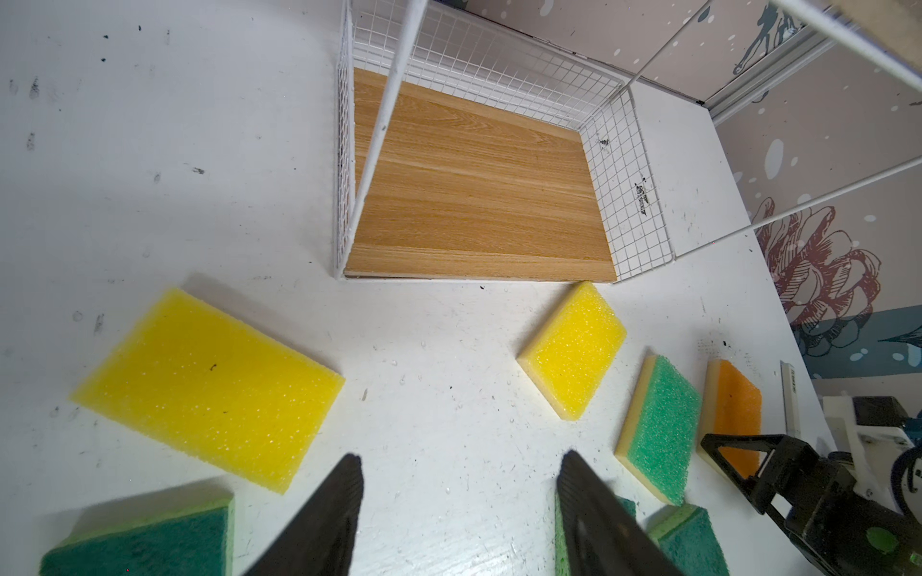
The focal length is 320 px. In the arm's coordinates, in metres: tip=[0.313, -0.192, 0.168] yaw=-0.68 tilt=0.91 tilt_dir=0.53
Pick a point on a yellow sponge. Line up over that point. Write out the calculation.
Yellow sponge: pixel (197, 380)
Spot straight below the gripper: (363, 436)
Error right in the image ≈ -0.098 m
Error up in the image ≈ 0.031 m
Image right, in the arm's axes = (cos(yaw), sin(yaw)) = (cos(-0.68), sin(-0.68)) = (0.778, -0.629)
Image up, in the arm's axes = (-sin(yaw), cos(yaw)) = (0.629, 0.778)
Move = error right × image right + error up × image up = -0.098 × (0.778, -0.629) + 0.031 × (0.629, 0.778) = (-0.057, 0.086) m
New position = tip + move = (0.313, -0.192) + (-0.057, 0.086) = (0.256, -0.106) m
Distance to move = √((-0.057)² + 0.086²) = 0.103 m
Lined up before moving (within 0.02 m)? 0.103 ≥ 0.02, so no
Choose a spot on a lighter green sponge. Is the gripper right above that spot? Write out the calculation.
Lighter green sponge: pixel (654, 449)
Spot straight below the gripper: (363, 436)
Error right in the image ≈ 0.268 m
Error up in the image ≈ -0.016 m
Image right, in the arm's axes = (cos(yaw), sin(yaw)) = (cos(-0.68), sin(-0.68)) = (0.778, -0.629)
Image up, in the arm's axes = (-sin(yaw), cos(yaw)) = (0.629, 0.778)
Move = error right × image right + error up × image up = 0.268 × (0.778, -0.629) + (-0.016) × (0.629, 0.778) = (0.198, -0.181) m
New position = tip + move = (0.313, -0.192) + (0.198, -0.181) = (0.511, -0.373) m
Distance to move = √(0.198² + (-0.181)²) = 0.268 m
Lined up (within 0.02 m)? 0.268 ≥ 0.02, so no
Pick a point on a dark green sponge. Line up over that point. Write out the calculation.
Dark green sponge: pixel (180, 543)
Spot straight below the gripper: (363, 436)
Error right in the image ≈ -0.089 m
Error up in the image ≈ -0.042 m
Image right, in the arm's axes = (cos(yaw), sin(yaw)) = (cos(-0.68), sin(-0.68)) = (0.778, -0.629)
Image up, in the arm's axes = (-sin(yaw), cos(yaw)) = (0.629, 0.778)
Move = error right × image right + error up × image up = -0.089 × (0.778, -0.629) + (-0.042) × (0.629, 0.778) = (-0.096, 0.023) m
New position = tip + move = (0.313, -0.192) + (-0.096, 0.023) = (0.217, -0.169) m
Distance to move = √((-0.096)² + 0.023²) = 0.099 m
Lined up before moving (within 0.02 m)? 0.099 ≥ 0.02, so no
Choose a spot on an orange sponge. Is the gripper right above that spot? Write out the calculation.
Orange sponge: pixel (731, 409)
Spot straight below the gripper: (363, 436)
Error right in the image ≈ 0.405 m
Error up in the image ≈ 0.016 m
Image right, in the arm's axes = (cos(yaw), sin(yaw)) = (cos(-0.68), sin(-0.68)) = (0.778, -0.629)
Image up, in the arm's axes = (-sin(yaw), cos(yaw)) = (0.629, 0.778)
Move = error right × image right + error up × image up = 0.405 × (0.778, -0.629) + 0.016 × (0.629, 0.778) = (0.325, -0.242) m
New position = tip + move = (0.313, -0.192) + (0.325, -0.242) = (0.638, -0.434) m
Distance to move = √(0.325² + (-0.242)²) = 0.405 m
Lined up (within 0.02 m)? 0.405 ≥ 0.02, so no
